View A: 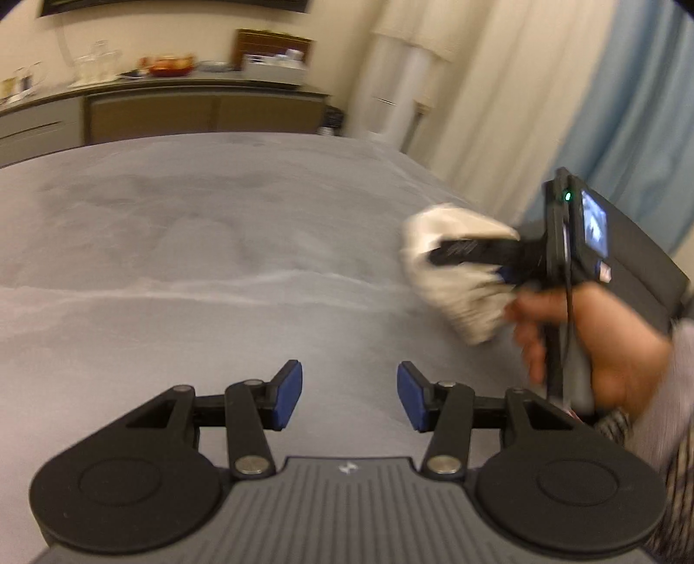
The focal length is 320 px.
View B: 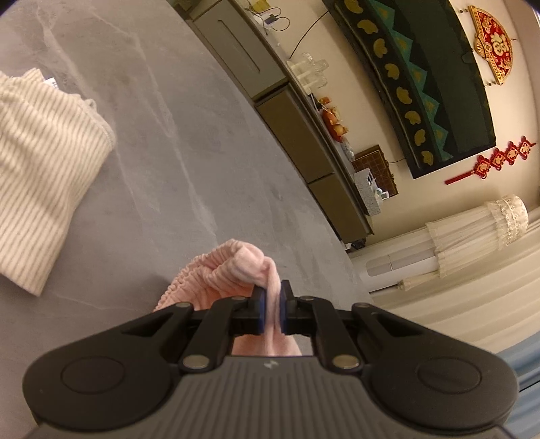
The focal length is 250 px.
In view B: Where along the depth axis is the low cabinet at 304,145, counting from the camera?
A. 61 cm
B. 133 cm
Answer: B
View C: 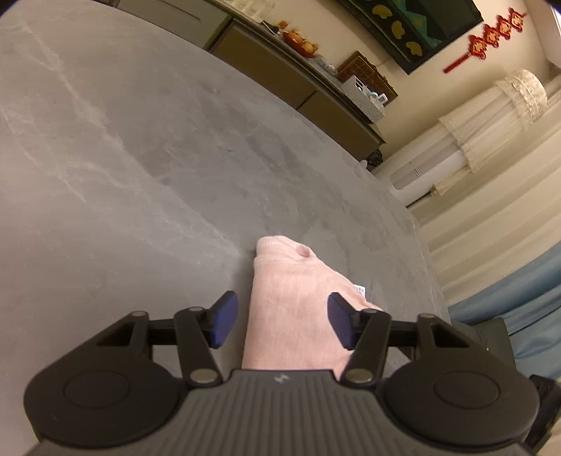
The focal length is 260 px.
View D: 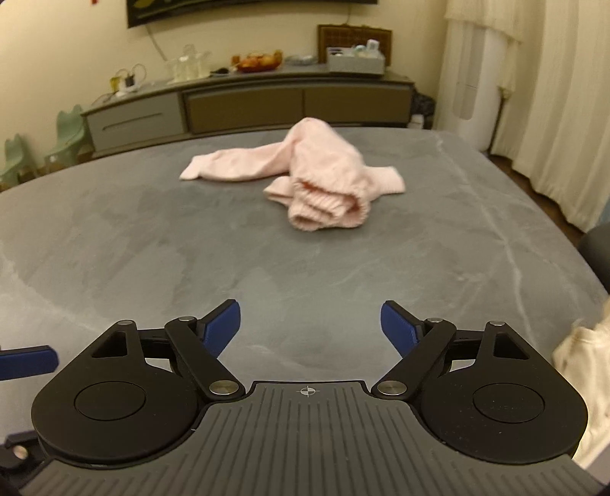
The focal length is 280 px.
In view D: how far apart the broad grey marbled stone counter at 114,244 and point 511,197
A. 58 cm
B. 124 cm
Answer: A
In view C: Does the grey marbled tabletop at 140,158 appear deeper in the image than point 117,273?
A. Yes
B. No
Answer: A
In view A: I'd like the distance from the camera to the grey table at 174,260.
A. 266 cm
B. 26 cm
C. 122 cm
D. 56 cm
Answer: B
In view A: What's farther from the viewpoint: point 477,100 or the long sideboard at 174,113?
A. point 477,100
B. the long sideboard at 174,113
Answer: A
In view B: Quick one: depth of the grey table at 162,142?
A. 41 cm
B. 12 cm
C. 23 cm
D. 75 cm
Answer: C
